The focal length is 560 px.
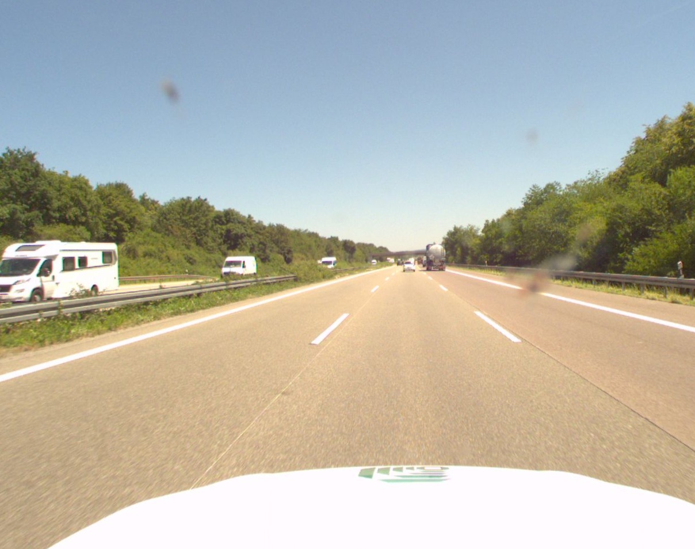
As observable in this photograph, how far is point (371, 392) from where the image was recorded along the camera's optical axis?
6.54 metres

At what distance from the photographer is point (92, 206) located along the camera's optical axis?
63.2 meters

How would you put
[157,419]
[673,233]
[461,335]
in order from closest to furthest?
[157,419]
[461,335]
[673,233]

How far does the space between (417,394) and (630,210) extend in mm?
34761

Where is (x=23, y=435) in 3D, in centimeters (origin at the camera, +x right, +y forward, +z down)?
(-288, 537, 142)

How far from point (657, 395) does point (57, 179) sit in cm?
7187

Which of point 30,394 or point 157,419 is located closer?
point 157,419

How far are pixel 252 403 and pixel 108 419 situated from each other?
138 centimetres

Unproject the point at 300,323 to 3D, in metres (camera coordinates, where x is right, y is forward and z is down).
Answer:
(-1.12, 14.31, 1.19)

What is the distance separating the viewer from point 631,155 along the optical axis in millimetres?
48525

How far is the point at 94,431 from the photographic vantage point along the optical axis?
5.42 metres

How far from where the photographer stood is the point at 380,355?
9105 mm

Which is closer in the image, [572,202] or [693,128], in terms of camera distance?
[693,128]

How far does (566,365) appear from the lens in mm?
7705

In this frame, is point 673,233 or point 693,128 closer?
point 673,233

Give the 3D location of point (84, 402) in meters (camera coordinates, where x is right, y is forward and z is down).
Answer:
(-2.89, 6.59, 1.40)

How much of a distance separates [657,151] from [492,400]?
50008mm

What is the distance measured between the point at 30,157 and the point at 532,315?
60586 millimetres

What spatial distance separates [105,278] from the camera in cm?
2987

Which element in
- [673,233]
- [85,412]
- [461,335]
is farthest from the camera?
[673,233]

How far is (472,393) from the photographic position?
6330mm

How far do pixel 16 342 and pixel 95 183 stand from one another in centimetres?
6762

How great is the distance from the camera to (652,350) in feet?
28.2
